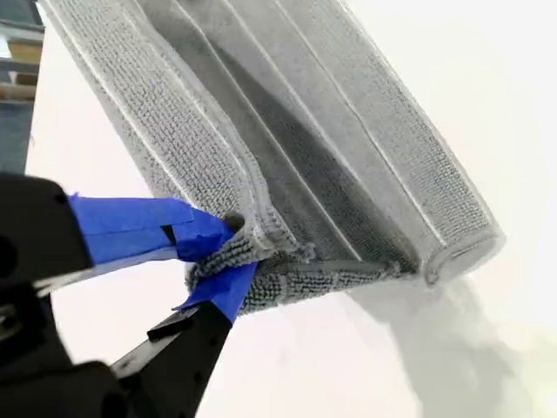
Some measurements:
Prompt: How far is the point at column 486, row 322 from where the picture was taken in cm? Tell me briefly.
Response: Estimated at 16.7 centimeters.

Prompt: Camera distance of the point at column 518, row 385 in cm? Answer in a sentence.
Response: The camera is 15.9 centimeters from the point at column 518, row 385.

Prompt: distance the point at column 518, row 385 and the point at column 497, row 291
Give it in cm. Tell me briefly.
Response: Roughly 3.8 centimeters in a straight line.

Prompt: What's the as-the-crow-flies distance from the point at column 486, row 322 to the point at column 503, row 277 in cm? Tell me briefly.
Response: 2.1 centimeters or so.

Prompt: What depth would a depth sensor at the camera report for the point at column 497, row 291 in cm? Tell me briefly.
Response: Looks like 16.3 centimeters.

Prompt: How far apart are the point at column 466, row 367 and the point at column 461, row 396 in real space, point to point in cm? Tell me briefly.
Response: Estimated: 1.4 centimeters.

Prompt: Estimate how far from the lens the point at column 470, row 328 is. Give it in cm. Tell me briefly.
Response: About 17.1 centimeters.

